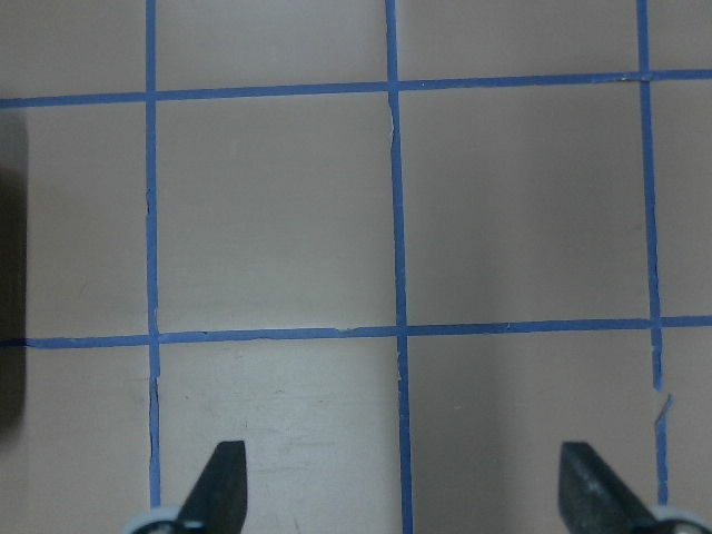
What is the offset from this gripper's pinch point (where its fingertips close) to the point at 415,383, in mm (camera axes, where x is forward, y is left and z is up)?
(333, -42, -52)

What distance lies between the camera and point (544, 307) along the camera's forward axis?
19.40 inches

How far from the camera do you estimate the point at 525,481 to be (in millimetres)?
486

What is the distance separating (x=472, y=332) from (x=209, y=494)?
0.40 metres

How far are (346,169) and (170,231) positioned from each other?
18.3 centimetres

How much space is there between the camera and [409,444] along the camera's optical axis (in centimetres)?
49.1

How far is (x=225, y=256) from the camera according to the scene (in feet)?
1.65

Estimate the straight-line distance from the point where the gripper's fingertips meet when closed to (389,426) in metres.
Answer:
0.34

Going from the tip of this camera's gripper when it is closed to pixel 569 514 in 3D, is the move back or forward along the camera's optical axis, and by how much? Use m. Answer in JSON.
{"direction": "back", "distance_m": 0.021}

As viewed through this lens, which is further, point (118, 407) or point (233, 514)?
point (118, 407)

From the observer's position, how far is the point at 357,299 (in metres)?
0.50

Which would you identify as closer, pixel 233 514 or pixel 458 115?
pixel 233 514

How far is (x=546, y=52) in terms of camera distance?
1.649 feet

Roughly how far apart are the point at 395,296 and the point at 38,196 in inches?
14.44

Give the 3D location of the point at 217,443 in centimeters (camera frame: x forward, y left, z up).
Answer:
(49.6, 13.6, -16.7)

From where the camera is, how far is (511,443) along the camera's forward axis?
0.49m

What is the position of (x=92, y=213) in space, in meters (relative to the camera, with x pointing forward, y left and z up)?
(0.508, 0.262, 0.055)

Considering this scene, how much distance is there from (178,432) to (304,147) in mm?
302

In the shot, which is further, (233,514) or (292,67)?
(292,67)

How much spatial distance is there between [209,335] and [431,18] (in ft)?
1.24

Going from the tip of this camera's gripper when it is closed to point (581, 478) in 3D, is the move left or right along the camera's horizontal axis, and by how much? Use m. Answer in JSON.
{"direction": "right", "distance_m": 0.044}

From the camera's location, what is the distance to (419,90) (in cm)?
50.5

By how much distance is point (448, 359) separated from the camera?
1.617ft

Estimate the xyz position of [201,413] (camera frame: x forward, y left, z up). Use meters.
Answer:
(0.497, 0.151, -0.139)

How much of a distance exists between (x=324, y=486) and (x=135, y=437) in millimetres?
188
